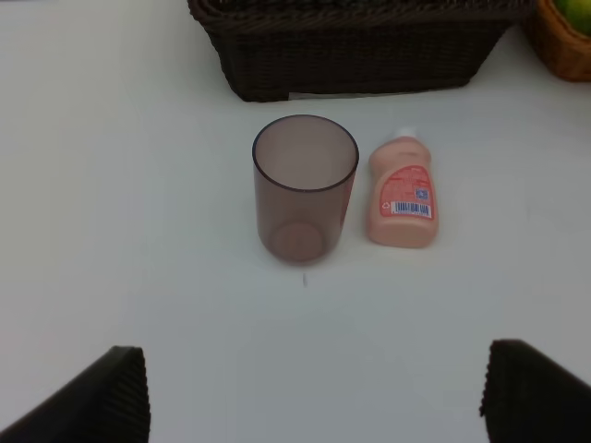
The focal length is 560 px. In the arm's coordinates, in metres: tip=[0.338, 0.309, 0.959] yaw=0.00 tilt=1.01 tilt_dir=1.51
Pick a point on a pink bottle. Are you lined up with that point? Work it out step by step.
Pink bottle: pixel (403, 217)
Spot straight below the gripper: below the image
Error right in the image ≈ 0.095 m
Error up in the image ≈ 0.193 m
Image right, in the arm's axes = (cos(yaw), sin(yaw)) = (cos(0.00), sin(0.00)) = (1.000, 0.000)
Image up, in the arm's axes = (-sin(yaw), cos(yaw)) = (0.000, 1.000)
Move = error right × image right + error up × image up = 0.095 × (1.000, 0.000) + 0.193 × (0.000, 1.000) = (0.095, 0.193) m
Target = tip + move = (0.338, 0.309) + (0.095, 0.193) = (0.433, 0.502) m
Distance to move = √(0.095² + 0.193²) = 0.215 m
Lined up (within 0.02 m)? 0.215 ≥ 0.02, so no
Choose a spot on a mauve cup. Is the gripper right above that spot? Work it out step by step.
Mauve cup: pixel (305, 154)
Spot straight below the gripper: below the image
Error right in the image ≈ 0.017 m
Error up in the image ≈ 0.206 m
Image right, in the arm's axes = (cos(yaw), sin(yaw)) = (cos(0.00), sin(0.00)) = (1.000, 0.000)
Image up, in the arm's axes = (-sin(yaw), cos(yaw)) = (0.000, 1.000)
Move = error right × image right + error up × image up = 0.017 × (1.000, 0.000) + 0.206 × (0.000, 1.000) = (0.017, 0.206) m
Target = tip + move = (0.338, 0.309) + (0.017, 0.206) = (0.355, 0.515) m
Distance to move = √(0.017² + 0.206²) = 0.207 m
Lined up (within 0.02 m)? 0.207 ≥ 0.02, so no
